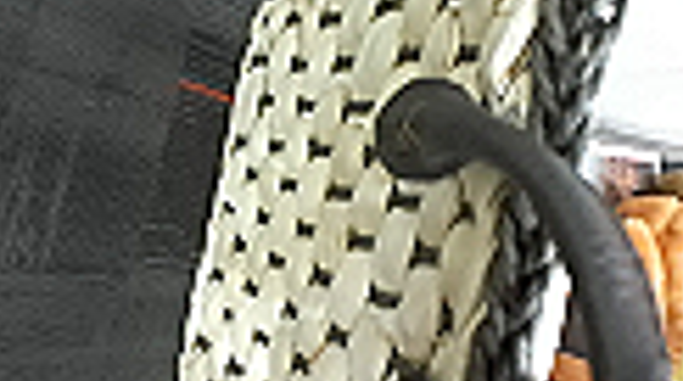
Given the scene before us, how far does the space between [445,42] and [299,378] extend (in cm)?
11.5

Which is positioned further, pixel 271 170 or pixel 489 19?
pixel 271 170

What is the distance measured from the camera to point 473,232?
0.386 ft

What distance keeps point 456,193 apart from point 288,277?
79mm

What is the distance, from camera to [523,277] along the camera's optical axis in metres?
0.11

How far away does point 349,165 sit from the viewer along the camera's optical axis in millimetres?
161

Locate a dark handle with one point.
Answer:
[590, 232]

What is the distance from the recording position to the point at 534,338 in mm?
108

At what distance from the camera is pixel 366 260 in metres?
0.15

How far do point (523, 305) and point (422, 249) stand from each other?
3.1 centimetres

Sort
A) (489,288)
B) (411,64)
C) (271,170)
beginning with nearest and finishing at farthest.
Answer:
(489,288)
(411,64)
(271,170)

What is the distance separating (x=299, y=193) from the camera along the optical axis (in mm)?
182

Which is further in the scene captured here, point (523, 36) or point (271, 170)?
point (271, 170)

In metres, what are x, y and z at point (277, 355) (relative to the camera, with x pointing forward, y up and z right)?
(0.178, -0.058, -0.022)

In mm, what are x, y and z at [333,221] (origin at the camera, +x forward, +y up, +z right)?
(163, -10, -2)

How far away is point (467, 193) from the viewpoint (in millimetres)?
121

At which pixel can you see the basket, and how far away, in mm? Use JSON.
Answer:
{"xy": [333, 254], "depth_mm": 161}

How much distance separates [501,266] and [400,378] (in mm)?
41

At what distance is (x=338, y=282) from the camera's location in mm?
156
